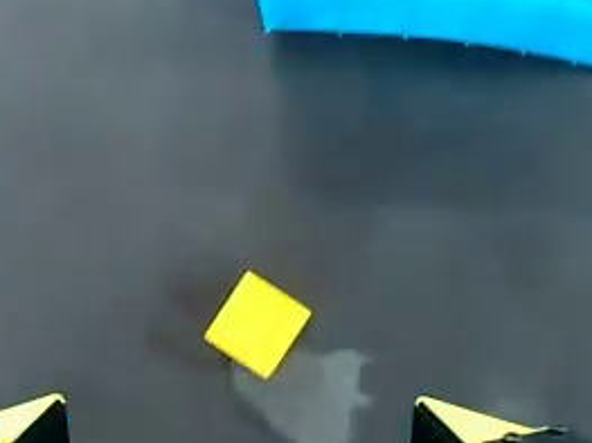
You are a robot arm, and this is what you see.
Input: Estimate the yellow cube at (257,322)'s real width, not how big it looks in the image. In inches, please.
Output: 1.2 inches
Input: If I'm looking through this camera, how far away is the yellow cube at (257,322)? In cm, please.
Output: 18.0 centimetres
